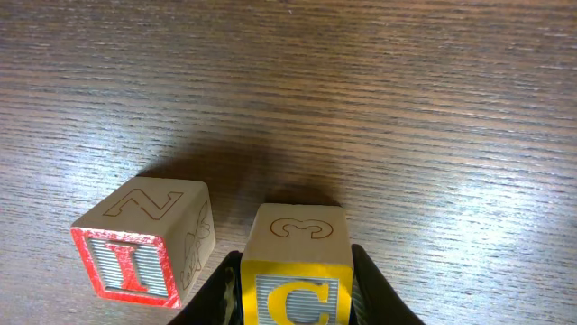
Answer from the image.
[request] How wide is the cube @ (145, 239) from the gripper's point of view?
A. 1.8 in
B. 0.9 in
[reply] A
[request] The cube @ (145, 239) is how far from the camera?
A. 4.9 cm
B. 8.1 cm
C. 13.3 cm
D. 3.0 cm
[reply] B
